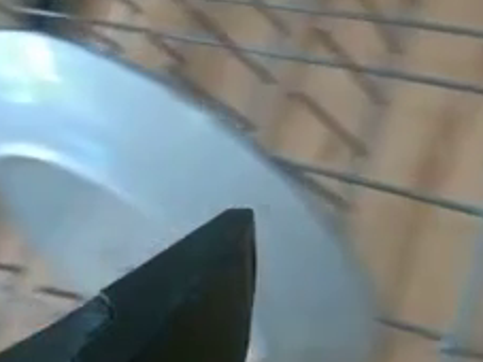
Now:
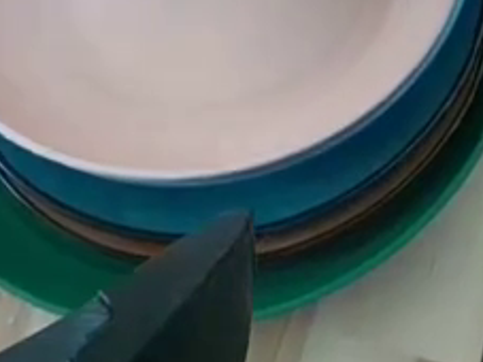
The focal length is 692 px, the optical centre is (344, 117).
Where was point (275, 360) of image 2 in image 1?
out of view
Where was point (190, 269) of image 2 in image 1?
on the gripper
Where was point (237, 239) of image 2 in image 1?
on the gripper
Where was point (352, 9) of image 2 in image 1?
out of view
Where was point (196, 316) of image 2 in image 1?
on the gripper
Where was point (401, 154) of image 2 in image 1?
out of view
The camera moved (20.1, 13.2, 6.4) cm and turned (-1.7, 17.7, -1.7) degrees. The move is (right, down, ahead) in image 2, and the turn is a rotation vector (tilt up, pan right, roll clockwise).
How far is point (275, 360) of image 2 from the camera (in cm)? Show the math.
Same point in image 1: out of view, so can't triangulate
Depth ~ 25.3 cm
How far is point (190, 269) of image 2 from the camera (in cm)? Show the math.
Same point in image 1: it moves with the camera, so can't triangulate
Depth ~ 8.2 cm
